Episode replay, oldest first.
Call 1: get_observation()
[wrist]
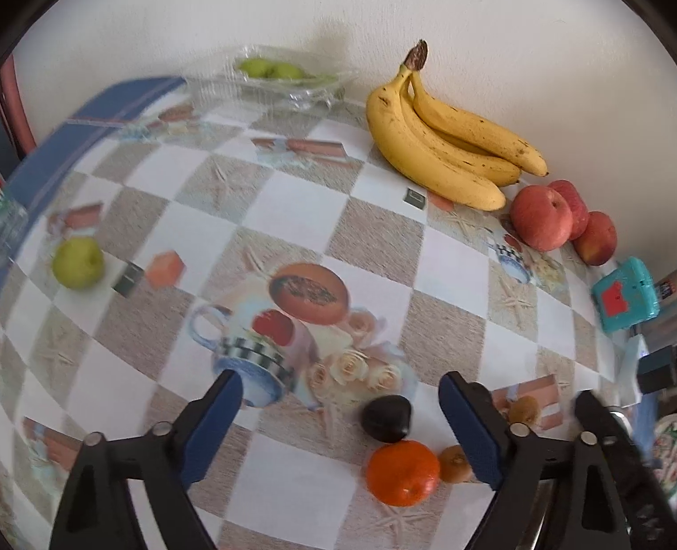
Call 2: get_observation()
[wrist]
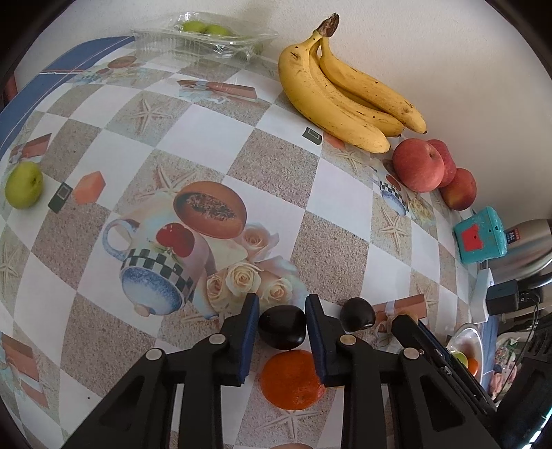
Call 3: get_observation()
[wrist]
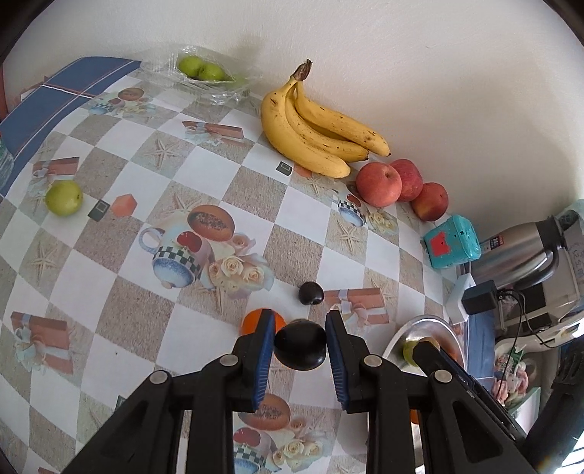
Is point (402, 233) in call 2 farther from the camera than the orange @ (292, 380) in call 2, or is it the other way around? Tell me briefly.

Probably point (402, 233) in call 2.

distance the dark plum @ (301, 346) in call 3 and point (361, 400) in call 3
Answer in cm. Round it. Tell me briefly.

Close to 5 cm.

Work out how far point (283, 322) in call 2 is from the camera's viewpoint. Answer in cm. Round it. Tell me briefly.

Maybe 11 cm.

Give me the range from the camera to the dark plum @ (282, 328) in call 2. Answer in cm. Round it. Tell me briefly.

Looks like 11 cm.

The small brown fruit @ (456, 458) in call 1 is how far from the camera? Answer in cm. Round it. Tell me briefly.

Depth: 12 cm.

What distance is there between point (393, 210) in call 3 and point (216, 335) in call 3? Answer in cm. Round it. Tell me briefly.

I get 35 cm.

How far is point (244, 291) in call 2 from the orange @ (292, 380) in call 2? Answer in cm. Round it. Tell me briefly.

roughly 6 cm

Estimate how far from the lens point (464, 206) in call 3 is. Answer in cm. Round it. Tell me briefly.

Its depth is about 47 cm.

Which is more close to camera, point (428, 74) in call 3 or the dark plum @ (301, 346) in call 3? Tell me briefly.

The dark plum @ (301, 346) in call 3 is closer.

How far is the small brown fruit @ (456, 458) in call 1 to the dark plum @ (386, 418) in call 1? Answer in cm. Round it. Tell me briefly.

Somewhere around 5 cm.

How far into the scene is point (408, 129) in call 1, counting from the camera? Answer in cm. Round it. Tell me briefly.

The camera is 23 cm from point (408, 129) in call 1.

